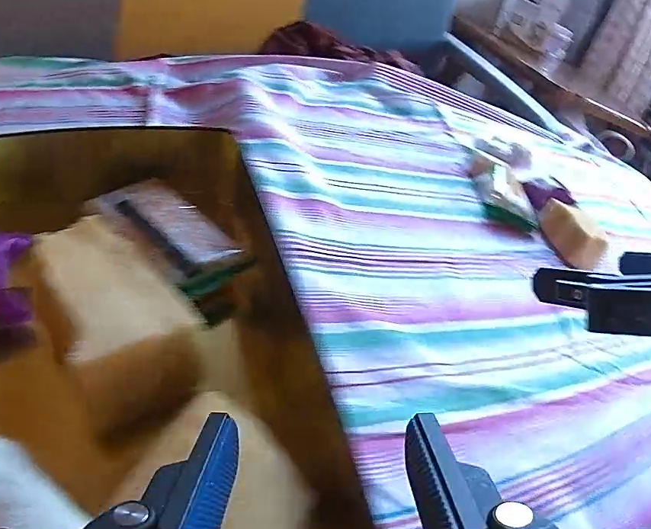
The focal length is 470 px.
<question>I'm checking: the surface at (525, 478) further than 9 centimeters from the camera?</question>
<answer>yes</answer>
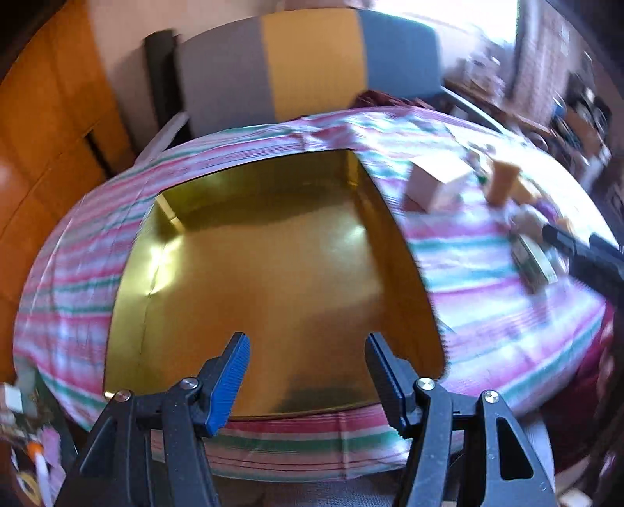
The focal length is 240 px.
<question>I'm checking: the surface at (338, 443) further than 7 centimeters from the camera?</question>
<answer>yes</answer>
